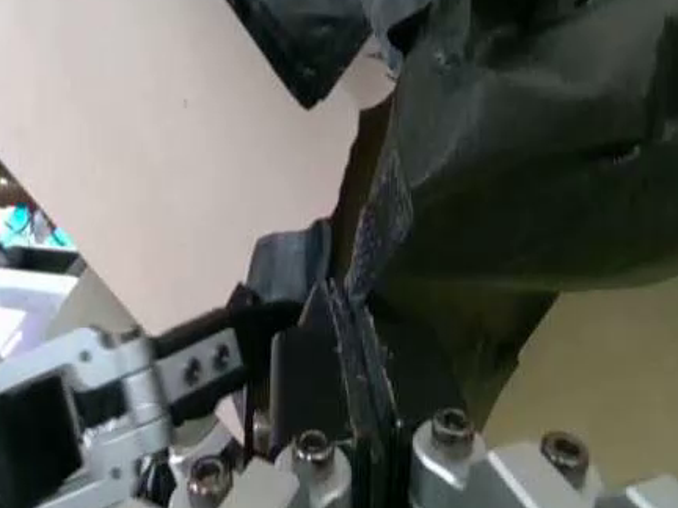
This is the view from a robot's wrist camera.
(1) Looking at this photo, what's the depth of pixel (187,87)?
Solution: Roughly 563 millimetres.
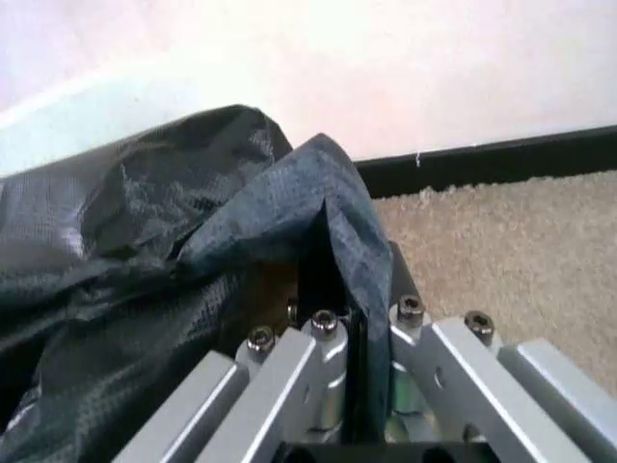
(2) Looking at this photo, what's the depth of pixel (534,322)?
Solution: Roughly 338 millimetres.
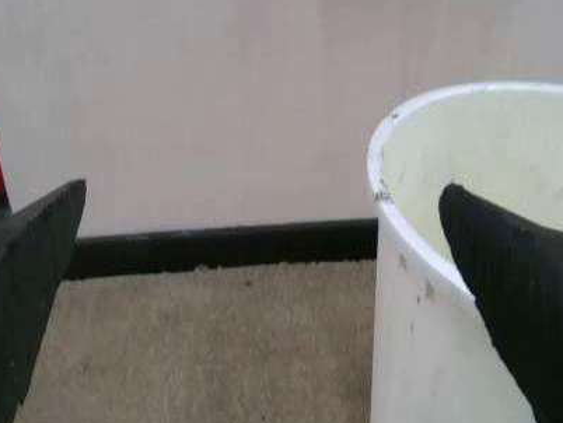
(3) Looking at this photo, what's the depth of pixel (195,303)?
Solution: Roughly 621 millimetres.
